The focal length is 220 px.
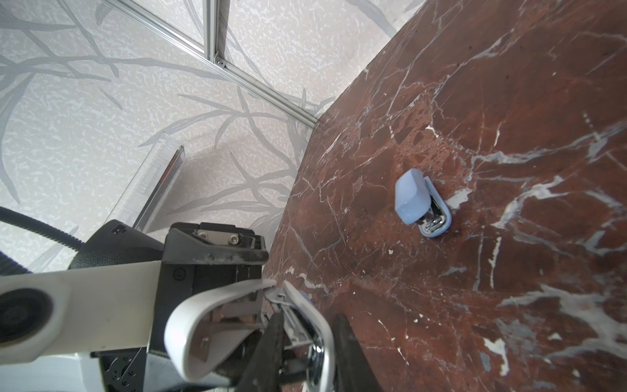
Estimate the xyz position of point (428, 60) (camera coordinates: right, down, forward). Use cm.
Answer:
(16.9, -17.7, 30.4)

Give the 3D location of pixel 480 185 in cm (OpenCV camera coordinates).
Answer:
(13.7, -0.9, 17.3)

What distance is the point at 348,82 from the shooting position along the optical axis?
63.7 cm

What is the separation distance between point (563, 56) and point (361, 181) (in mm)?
218

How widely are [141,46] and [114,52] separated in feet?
0.240

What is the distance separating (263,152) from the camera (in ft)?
2.509

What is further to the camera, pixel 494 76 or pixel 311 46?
pixel 311 46

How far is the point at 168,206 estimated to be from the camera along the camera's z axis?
63.8 centimetres

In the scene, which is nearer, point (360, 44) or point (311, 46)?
point (360, 44)

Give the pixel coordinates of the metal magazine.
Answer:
[288, 322]

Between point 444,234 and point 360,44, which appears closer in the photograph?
point 444,234

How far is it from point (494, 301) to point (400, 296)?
0.239ft

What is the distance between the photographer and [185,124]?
685 millimetres

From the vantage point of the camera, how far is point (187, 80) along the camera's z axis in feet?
2.310

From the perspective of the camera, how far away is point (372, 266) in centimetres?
24.6

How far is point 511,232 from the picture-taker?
14.2 cm

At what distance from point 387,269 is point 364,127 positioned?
263mm

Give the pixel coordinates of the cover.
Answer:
[210, 305]

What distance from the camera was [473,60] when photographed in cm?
22.9
